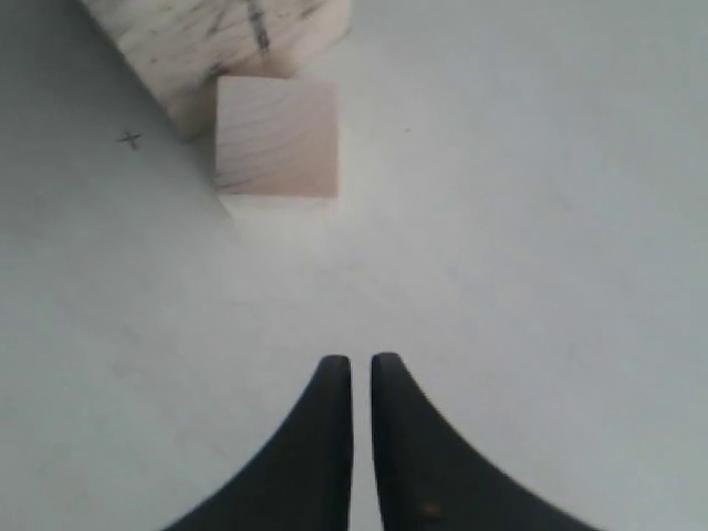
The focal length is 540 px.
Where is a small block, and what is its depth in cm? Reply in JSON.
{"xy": [278, 135], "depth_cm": 17.2}
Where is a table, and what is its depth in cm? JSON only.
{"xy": [531, 221], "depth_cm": 21.5}
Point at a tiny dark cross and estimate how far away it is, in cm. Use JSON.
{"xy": [131, 139], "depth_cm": 20.8}
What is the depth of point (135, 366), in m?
0.20
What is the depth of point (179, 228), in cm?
20.5
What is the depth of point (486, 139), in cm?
21.8
